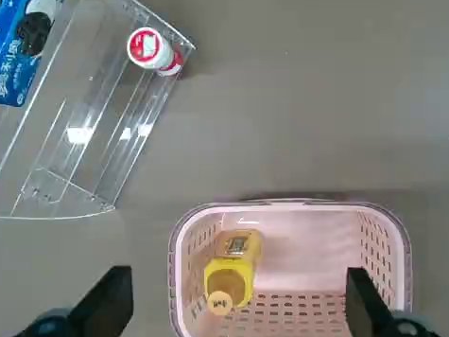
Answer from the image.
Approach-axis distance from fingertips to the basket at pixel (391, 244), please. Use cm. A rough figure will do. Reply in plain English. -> In the pointing direction, the distance still to close between the jaws and the basket at pixel (391, 244) is 29cm.
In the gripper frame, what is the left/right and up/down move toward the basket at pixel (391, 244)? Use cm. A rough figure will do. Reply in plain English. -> To line the gripper up with the basket at pixel (391, 244) in its own frame, it should move 17cm right and 10cm down.
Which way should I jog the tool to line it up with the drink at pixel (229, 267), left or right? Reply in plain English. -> The side of the gripper that the drink at pixel (229, 267) is on is the left.
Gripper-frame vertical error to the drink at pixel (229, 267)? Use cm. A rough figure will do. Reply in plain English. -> The up/down move of the end effector in its own frame that lines it up with the drink at pixel (229, 267) is 13cm down.
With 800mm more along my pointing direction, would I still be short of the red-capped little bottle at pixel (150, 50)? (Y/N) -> N
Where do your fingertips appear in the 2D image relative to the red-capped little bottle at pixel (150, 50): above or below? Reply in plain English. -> The fingertips appear below the red-capped little bottle at pixel (150, 50) in the 2D image.
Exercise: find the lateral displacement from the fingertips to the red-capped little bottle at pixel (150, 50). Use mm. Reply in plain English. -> Measured sideways from the fingers, the position of the red-capped little bottle at pixel (150, 50) is 150mm left.
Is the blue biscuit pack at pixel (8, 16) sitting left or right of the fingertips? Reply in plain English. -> To line up with the blue biscuit pack at pixel (8, 16), the gripper must shift left.
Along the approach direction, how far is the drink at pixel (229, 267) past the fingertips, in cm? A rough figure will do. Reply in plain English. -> The remaining forward travel before the fingers are even with the drink at pixel (229, 267) is 28cm.
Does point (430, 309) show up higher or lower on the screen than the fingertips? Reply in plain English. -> Point (430, 309) is lower in the picture.
